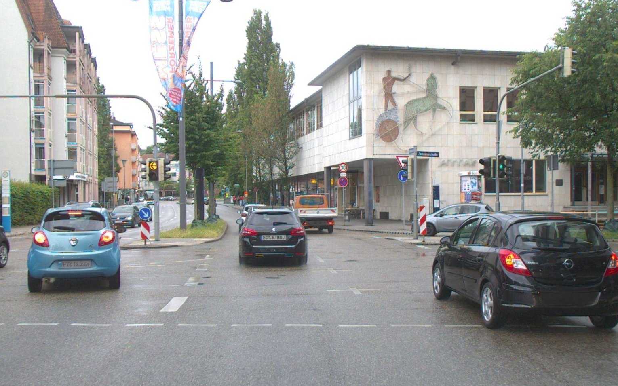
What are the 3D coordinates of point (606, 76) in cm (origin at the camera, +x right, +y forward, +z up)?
(1144, 2522, 426)

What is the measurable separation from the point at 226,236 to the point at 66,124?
40850mm

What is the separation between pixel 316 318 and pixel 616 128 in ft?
62.0

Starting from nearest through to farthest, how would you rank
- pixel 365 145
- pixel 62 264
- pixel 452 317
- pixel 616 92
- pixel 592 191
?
pixel 452 317, pixel 62 264, pixel 616 92, pixel 365 145, pixel 592 191

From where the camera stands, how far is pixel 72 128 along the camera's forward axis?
67996mm

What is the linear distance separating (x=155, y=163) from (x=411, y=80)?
19295 millimetres

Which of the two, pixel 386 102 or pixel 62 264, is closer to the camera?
pixel 62 264

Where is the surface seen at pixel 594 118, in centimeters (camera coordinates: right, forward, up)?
(1157, 2647, 288)

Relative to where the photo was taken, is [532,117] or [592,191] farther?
[592,191]

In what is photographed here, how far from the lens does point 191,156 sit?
104 feet

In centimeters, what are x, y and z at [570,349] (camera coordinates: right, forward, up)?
(292, 724, -166)

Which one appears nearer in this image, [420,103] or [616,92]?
[616,92]

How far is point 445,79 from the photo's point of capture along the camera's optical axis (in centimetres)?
3982

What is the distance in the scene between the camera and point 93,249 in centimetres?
1179

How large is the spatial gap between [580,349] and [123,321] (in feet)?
19.2

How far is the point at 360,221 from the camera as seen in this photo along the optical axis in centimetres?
4369

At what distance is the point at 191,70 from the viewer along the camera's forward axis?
32.1m

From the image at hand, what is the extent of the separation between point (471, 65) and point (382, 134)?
7.09 m

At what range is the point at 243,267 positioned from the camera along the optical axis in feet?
53.2

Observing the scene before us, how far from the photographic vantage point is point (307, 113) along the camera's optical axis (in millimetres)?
60799

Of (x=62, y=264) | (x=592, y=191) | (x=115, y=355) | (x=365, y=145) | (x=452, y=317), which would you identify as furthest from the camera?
(x=592, y=191)

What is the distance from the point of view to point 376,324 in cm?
875

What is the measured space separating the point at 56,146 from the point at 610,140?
5333cm
